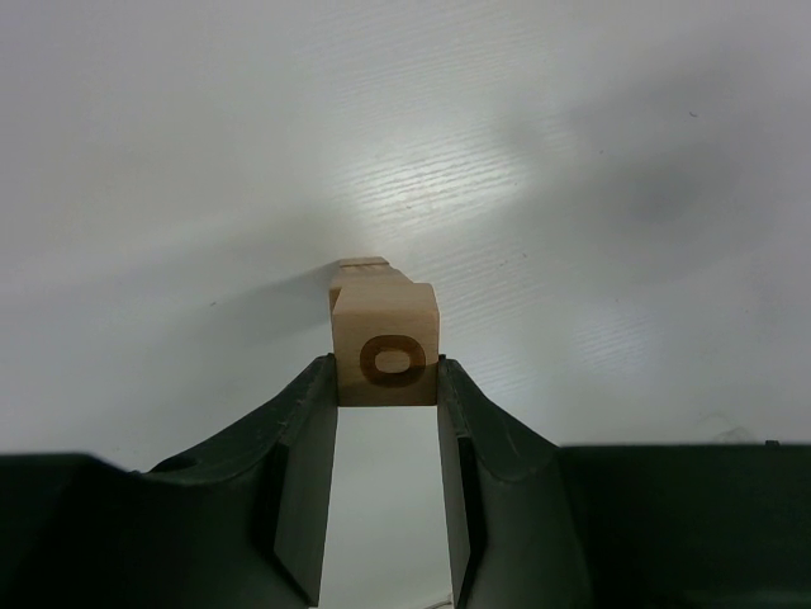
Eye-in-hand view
the wood block at (x=384, y=322) width, estimated (centimetres): 2.9
camera range to the wood block at (x=384, y=322) (centimetres): 13.9
